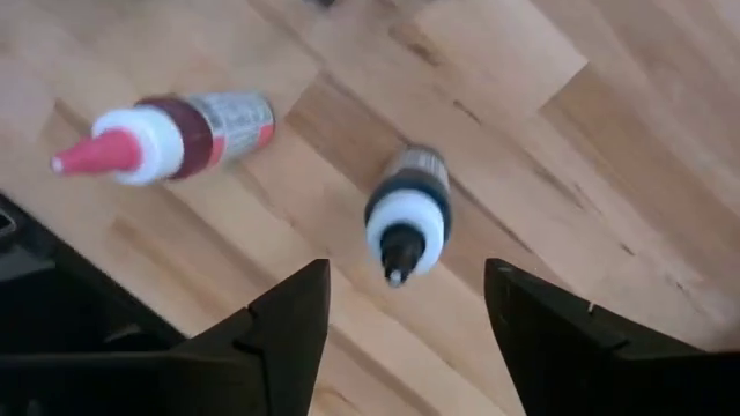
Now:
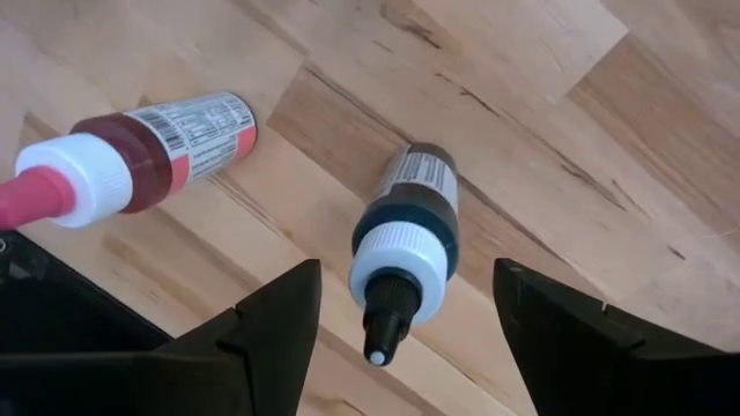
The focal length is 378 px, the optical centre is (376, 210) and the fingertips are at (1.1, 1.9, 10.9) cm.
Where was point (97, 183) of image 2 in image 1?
[162, 146]
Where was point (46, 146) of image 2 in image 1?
[124, 112]
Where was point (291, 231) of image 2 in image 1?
[297, 221]
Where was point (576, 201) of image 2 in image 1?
[546, 201]
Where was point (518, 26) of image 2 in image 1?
[502, 52]
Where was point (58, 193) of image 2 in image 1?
[131, 151]
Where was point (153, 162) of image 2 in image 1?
[201, 136]
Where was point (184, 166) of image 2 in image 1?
[221, 146]
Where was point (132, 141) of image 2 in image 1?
[187, 117]
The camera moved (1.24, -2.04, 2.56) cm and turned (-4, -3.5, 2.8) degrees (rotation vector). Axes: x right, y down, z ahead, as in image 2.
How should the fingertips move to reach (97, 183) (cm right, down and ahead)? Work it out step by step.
In image 1: (162, 146)
Lens distortion: small
Corrected for the turn = (162, 146) rotated by (4, 3.5, -2.8) degrees = (186, 131)
Parallax in x = 186 - 97 = 89 px
Pixels from centre = 186 - 376 = -190 px
Depth = (focal length × move right - pixels from centre × move ahead) / parallax = (378 × 1.24 - (-190) × 2.56) / 89 = (468.72 - (-486.4)) / 89 = 955.12 / 89 = 10.7 cm
Right of the camera = (x - centre x) × depth / focal length = (97 - 376) × 10.7 / 378 = -7.9 cm
Down from the camera = (y - centre y) × depth / focal length = (183 - 210) × 10.7 / 378 = -0.8 cm
Offset = (right, down, depth) - fingertips = (-7.9, -0.8, 10.7) - (1.1, 1.9, 10.9) = (-9.0, -2.7, -0.2) cm
Is that point where the fingertips would close? no
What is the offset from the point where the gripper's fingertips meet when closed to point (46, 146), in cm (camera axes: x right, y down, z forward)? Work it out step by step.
In image 1: (124, 112)
Lens distortion: small
Corrected for the turn = (124, 112) rotated by (4, 3.5, -2.8) degrees = (147, 99)
Parallax in x = 147 - 46 = 101 px
Pixels from centre = 147 - 376 = -229 px
Depth = (focal length × move right - pixels from centre × move ahead) / parallax = (378 × 1.24 - (-229) × 2.56) / 101 = (468.72 - (-586.24)) / 101 = 1054.96 / 101 = 10.4 cm
Right of the camera = (x - centre x) × depth / focal length = (46 - 376) × 10.4 / 378 = -9.1 cm
Down from the camera = (y - centre y) × depth / focal length = (146 - 210) × 10.4 / 378 = -1.8 cm
Offset = (right, down, depth) - fingertips = (-9.1, -1.8, 10.4) - (1.1, 1.9, 10.9) = (-10.2, -3.7, -0.5) cm
Is that point where the fingertips would close? no
